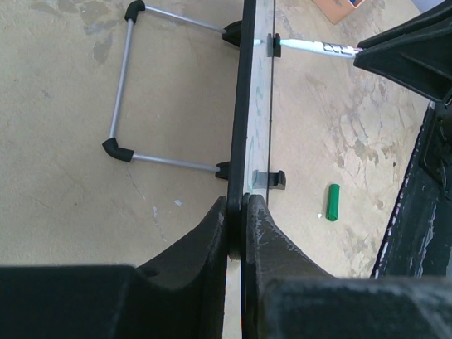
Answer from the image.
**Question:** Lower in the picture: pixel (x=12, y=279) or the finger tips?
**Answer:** pixel (x=12, y=279)

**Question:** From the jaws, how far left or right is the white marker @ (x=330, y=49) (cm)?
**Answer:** right: 6.7 centimeters

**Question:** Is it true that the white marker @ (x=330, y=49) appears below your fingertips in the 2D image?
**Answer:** no

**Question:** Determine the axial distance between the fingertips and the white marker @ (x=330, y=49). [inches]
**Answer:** 7.2 inches

